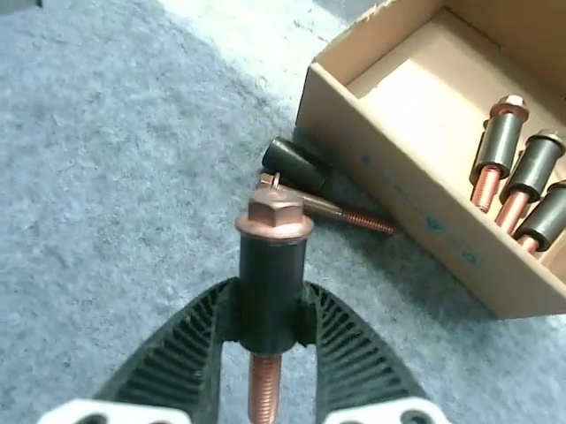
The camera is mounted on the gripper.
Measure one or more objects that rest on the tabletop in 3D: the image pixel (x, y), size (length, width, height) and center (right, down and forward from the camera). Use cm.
1. copper bolt: [516, 104], [1.9, 1.1, 2.2], [13.3, -5.8, 23.5] cm

